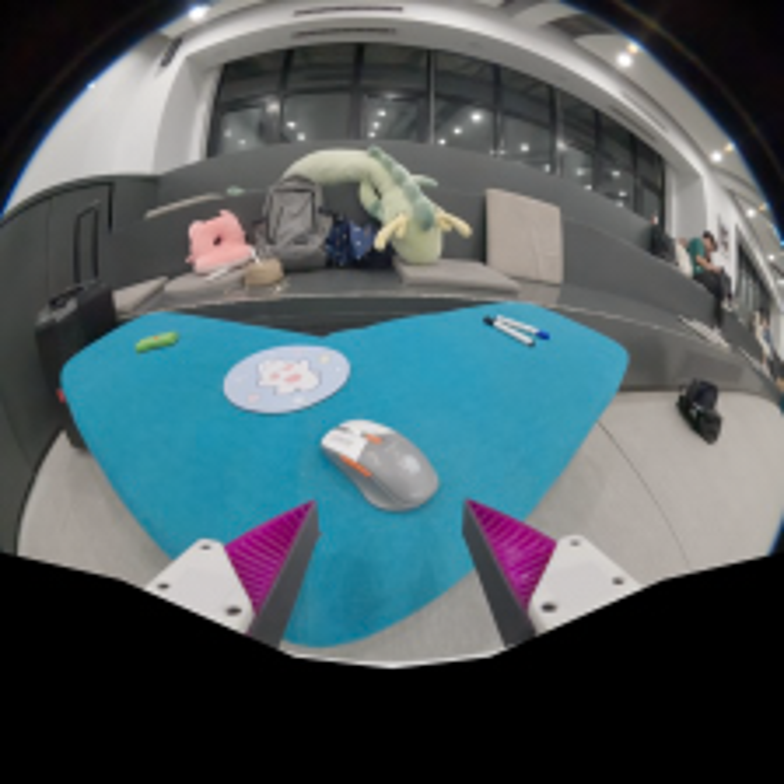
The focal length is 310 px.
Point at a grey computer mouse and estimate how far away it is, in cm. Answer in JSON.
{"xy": [386, 470], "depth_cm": 26.2}
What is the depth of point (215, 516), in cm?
23.6
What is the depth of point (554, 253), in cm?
137.4
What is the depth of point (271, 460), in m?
0.306
